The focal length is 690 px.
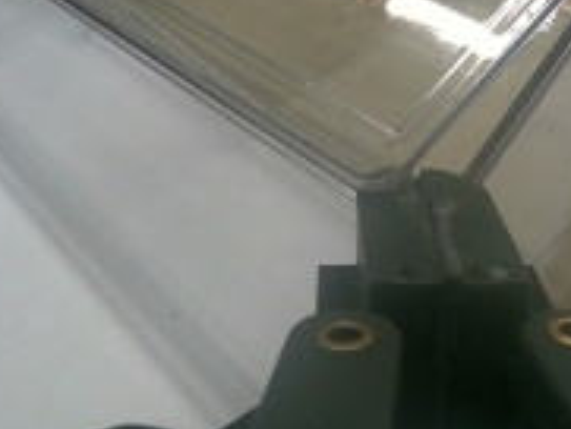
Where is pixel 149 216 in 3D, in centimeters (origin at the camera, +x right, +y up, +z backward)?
(-4.4, -0.1, -23.3)

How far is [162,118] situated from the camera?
0.267 meters

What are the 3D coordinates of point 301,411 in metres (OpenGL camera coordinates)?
(0.002, -0.018, -0.064)

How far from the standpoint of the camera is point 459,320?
0.081m

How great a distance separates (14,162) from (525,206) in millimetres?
185

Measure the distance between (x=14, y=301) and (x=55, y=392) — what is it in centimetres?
4.0

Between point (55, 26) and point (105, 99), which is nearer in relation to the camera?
point (105, 99)

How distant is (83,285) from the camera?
0.715 feet

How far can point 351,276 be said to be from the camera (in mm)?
94

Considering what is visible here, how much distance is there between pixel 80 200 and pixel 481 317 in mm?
190

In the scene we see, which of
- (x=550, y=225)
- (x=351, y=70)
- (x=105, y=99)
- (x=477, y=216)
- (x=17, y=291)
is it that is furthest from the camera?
(x=105, y=99)

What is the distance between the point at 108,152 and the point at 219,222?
0.061 metres

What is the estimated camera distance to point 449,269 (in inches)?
3.31

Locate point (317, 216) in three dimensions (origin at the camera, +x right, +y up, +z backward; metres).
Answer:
(0.011, -0.001, -0.218)

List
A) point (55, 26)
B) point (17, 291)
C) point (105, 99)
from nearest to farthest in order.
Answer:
point (17, 291)
point (105, 99)
point (55, 26)

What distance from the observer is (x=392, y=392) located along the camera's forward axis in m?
0.065

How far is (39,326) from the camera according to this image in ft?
0.691

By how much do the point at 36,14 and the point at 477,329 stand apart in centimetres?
31.6

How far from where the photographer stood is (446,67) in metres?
0.249

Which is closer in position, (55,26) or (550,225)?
(550,225)

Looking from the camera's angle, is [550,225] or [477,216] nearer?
[477,216]

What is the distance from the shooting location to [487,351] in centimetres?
8.0

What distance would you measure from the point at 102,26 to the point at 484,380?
129 millimetres
